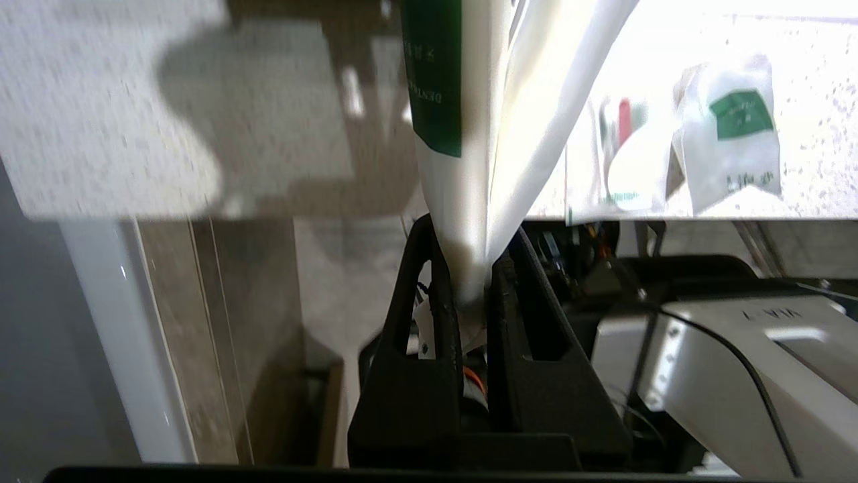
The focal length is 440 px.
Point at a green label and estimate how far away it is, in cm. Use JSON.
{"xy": [740, 111], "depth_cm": 25.8}
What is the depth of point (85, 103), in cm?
23.8
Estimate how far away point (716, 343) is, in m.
0.41
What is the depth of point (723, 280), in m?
0.50
